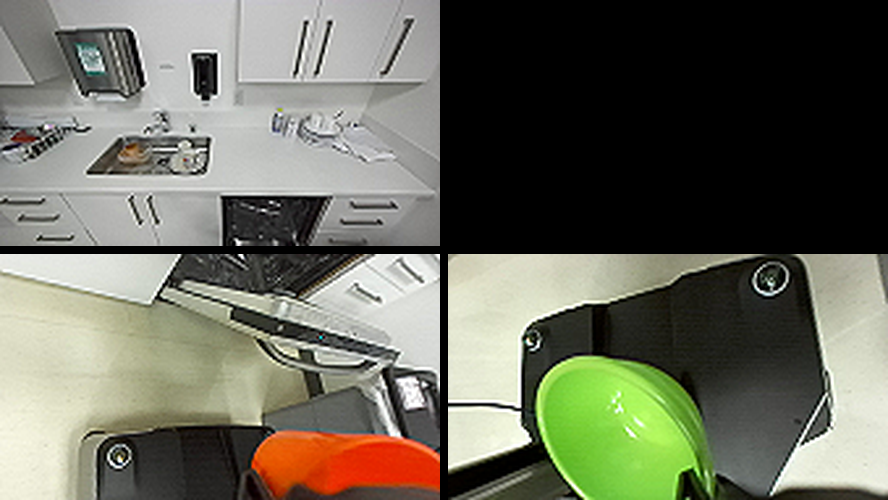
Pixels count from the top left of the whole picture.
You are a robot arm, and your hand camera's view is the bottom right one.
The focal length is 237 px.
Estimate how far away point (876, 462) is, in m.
0.573
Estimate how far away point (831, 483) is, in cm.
60.3
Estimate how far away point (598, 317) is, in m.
0.546
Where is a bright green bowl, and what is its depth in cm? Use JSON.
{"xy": [611, 430], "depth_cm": 18.4}
